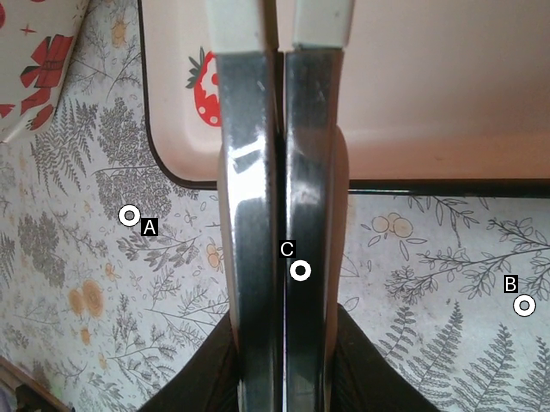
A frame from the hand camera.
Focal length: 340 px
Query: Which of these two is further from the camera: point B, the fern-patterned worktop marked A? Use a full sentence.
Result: Of point B and the fern-patterned worktop marked A, the one with the larger depth is the fern-patterned worktop marked A.
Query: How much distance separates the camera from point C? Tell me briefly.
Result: The range from the camera to point C is 64mm.
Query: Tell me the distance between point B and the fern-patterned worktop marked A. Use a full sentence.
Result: The distance of point B from the fern-patterned worktop marked A is about 271mm.
